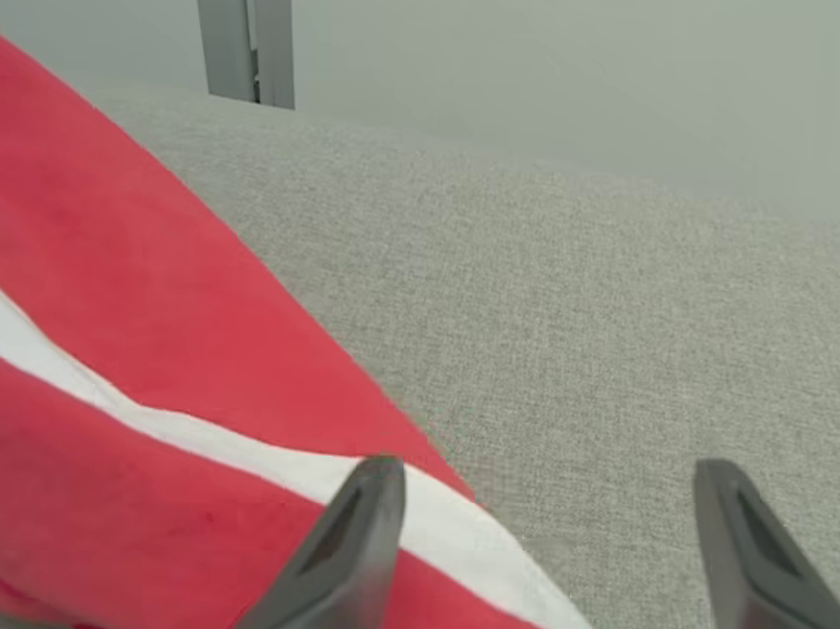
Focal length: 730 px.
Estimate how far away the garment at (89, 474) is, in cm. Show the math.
Actual size: about 11.4 cm
Opposite edges: (2, 611), (239, 240)
Size in the image = sqrt((239 - 2)^2 + (611 - 240)^2) = 440 px
Depth = focal length * actual size / size in the image = 730 * 11.4 / 440 = 18.9 cm
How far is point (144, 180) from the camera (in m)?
0.216
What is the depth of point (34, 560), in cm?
13.5
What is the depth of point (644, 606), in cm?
17.9
